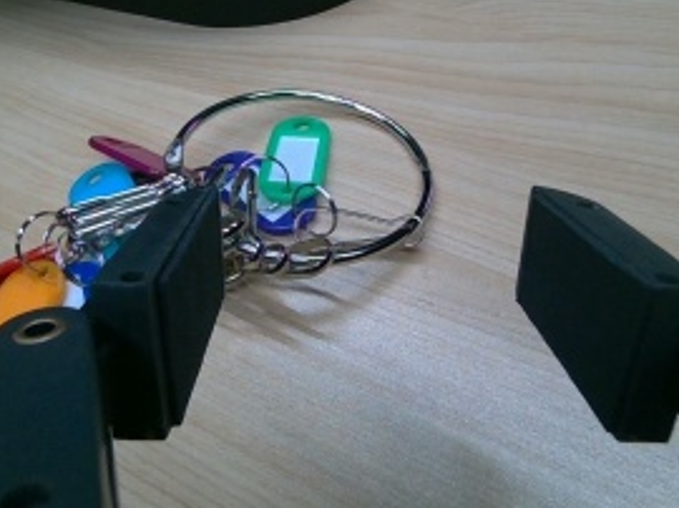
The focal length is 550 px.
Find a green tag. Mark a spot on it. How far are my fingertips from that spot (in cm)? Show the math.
Where the fingertips would meet: at (371, 237), depth ≈ 11.2 cm
Green tag: at (298, 149), depth ≈ 19.1 cm
Ahead = object depth − fingertip depth = 19.1 − 11.2 = 7.9 cm
Right of the fingertips ≈ -1.9 cm
Down from the fingertips ≈ -2.6 cm
Total distance = √(ahead² + right² + down²) = √(7.9² + (-1.9)² + (-2.6)²) = 8.5 cm
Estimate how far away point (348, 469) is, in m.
0.12
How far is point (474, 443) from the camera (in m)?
0.12
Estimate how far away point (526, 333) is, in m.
0.14
